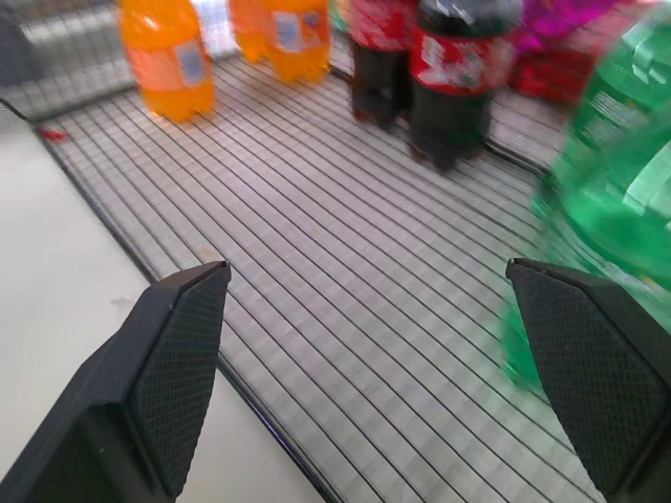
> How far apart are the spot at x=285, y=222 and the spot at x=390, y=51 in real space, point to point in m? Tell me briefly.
Roughly 0.139 metres in a straight line.
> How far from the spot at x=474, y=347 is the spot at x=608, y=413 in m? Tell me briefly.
approx 0.162 metres
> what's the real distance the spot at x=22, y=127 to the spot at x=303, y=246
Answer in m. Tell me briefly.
Best guess: 0.302 metres.
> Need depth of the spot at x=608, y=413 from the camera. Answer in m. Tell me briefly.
I'd estimate 0.067 metres.
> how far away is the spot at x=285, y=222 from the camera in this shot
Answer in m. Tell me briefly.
0.288 metres from the camera.
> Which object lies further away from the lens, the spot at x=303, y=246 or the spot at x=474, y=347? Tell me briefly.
The farther one is the spot at x=303, y=246.
